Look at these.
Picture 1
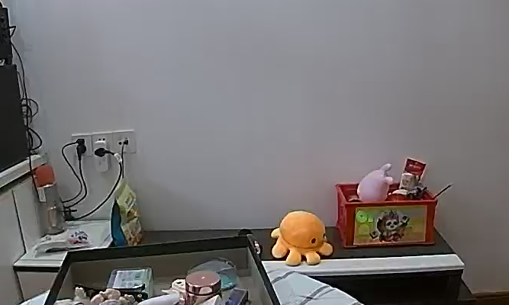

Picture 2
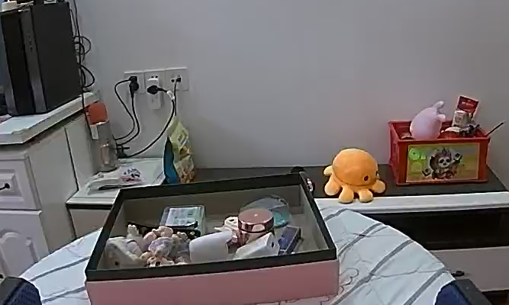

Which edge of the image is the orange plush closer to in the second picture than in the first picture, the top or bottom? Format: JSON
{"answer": "top"}
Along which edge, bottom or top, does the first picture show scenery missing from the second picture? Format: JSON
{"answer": "top"}
